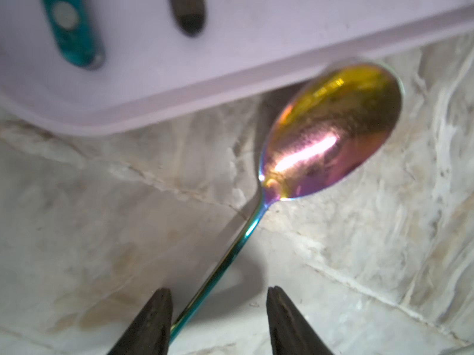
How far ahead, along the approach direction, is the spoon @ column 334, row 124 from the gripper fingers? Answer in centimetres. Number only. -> 0.8
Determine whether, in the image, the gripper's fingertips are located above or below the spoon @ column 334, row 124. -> below
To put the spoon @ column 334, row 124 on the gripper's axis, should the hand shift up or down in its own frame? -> up
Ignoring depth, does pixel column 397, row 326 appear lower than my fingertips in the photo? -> yes
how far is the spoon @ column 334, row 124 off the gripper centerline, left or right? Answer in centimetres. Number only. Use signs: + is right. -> 3.9
